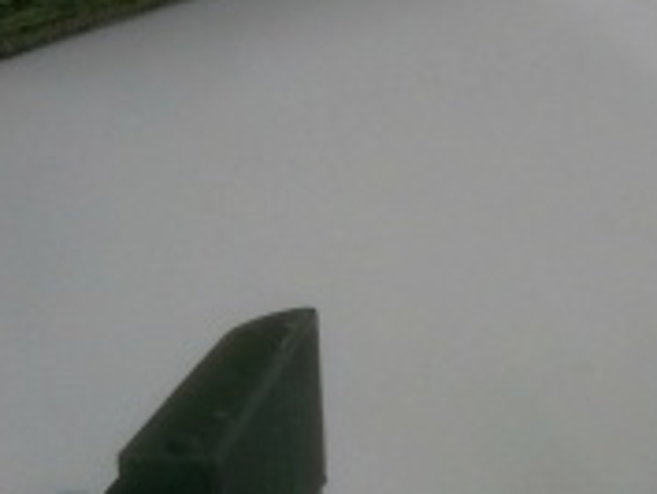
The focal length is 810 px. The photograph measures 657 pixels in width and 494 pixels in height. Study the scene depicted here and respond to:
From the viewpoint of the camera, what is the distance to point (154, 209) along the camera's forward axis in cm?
30.3

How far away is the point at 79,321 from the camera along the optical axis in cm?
27.2

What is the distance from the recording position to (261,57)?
363 mm

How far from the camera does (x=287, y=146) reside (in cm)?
31.9

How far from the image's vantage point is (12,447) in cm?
24.2

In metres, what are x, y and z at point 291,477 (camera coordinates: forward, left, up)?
(0.089, 0.004, -0.025)

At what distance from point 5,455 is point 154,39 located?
20.6cm

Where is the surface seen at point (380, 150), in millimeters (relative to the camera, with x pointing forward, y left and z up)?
(310, -21, 36)

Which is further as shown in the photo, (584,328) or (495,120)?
(495,120)

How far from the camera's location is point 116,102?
1.156 feet

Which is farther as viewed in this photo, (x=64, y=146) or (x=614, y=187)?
(x=64, y=146)

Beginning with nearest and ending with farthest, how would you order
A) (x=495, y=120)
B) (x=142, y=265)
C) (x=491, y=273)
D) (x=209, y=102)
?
1. (x=491, y=273)
2. (x=142, y=265)
3. (x=495, y=120)
4. (x=209, y=102)

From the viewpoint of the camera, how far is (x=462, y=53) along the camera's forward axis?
13.70 inches

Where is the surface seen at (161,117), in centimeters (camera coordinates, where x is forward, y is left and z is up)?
(34.1, 6.3, 5.0)

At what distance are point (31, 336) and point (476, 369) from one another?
139 mm

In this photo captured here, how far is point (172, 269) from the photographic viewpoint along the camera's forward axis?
0.282 metres

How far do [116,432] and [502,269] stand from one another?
0.126 metres

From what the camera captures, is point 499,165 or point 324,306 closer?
point 324,306

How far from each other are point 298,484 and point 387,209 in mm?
201

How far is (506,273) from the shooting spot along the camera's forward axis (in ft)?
0.850

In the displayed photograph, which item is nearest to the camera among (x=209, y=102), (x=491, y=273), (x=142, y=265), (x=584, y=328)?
(x=584, y=328)

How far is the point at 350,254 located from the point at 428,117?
7.8 cm

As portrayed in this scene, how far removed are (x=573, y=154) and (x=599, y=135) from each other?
0.016 meters
